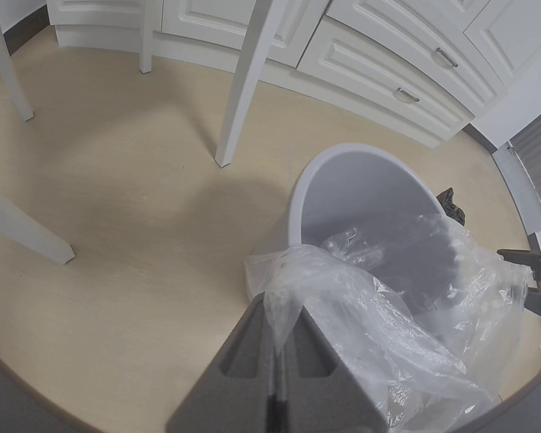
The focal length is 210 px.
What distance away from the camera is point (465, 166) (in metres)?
0.97

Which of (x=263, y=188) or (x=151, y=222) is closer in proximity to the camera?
(x=151, y=222)

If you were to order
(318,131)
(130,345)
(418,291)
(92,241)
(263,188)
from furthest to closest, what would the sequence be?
1. (318,131)
2. (263,188)
3. (92,241)
4. (130,345)
5. (418,291)

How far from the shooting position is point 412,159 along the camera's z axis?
71.7 centimetres

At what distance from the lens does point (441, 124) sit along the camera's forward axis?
2.242ft

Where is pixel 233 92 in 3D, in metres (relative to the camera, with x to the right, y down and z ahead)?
(-0.053, -0.176, 0.269)

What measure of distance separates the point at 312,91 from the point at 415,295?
0.65 metres

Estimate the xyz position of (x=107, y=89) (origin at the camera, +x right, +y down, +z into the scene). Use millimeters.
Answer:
(-410, -299, 388)

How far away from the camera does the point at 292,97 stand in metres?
0.60

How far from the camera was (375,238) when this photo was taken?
27.2 cm

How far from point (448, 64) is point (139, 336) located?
3.268 ft

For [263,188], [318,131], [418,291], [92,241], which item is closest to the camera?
[418,291]

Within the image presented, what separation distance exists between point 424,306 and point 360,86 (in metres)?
0.65

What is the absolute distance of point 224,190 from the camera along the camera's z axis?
1.325ft

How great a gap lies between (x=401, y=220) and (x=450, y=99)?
72.1 centimetres

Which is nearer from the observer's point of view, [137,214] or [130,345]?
[130,345]

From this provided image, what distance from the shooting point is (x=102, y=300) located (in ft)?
0.87

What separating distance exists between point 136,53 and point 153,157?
16.47 inches

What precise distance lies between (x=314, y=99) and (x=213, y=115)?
14.63 inches

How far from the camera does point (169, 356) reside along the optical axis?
0.887ft

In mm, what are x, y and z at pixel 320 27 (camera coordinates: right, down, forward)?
(129, -480, 407)

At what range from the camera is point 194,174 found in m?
0.39

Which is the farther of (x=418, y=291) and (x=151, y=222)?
(x=151, y=222)
